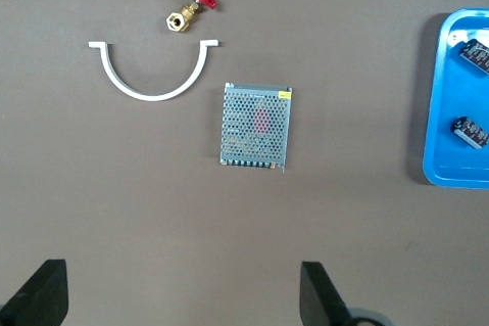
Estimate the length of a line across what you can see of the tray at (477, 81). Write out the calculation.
Physical size ≈ 26.3 cm
Edges: (477, 9), (477, 188)
Size in the image = 188 - 9 = 179 px
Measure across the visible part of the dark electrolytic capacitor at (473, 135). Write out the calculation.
Physical size ≈ 5.8 cm
Edges: (456, 121), (486, 145)
Size in the image = √((486 - 456)² + (145 - 121)²) = 38 px
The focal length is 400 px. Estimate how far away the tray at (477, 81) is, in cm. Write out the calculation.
Depth = focal length × physical size / size in the image = 400 × 26.3 / 179 = 58.8 cm
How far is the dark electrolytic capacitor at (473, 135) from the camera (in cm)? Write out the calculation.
Depth = focal length × physical size / size in the image = 400 × 5.8 / 38 = 61.1 cm
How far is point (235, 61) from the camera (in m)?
0.617
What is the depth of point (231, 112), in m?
0.599
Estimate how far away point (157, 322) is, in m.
0.701
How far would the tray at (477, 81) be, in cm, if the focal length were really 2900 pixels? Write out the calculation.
Depth = focal length × physical size / size in the image = 2900 × 26.3 / 179 = 426.1 cm
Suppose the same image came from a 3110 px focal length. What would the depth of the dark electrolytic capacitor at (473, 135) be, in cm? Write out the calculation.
Depth = focal length × physical size / size in the image = 3110 × 5.8 / 38 = 474.7 cm
